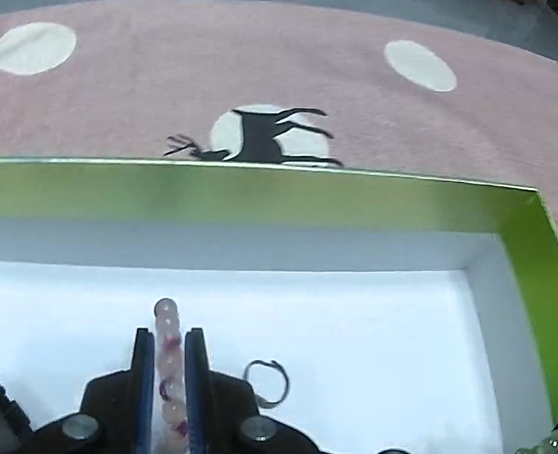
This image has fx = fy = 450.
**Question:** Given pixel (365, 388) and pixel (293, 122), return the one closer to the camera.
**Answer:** pixel (365, 388)

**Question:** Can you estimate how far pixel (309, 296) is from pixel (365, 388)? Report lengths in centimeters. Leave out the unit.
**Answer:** 5.1

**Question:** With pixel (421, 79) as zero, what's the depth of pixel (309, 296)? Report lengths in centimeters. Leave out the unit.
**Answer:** -14.5

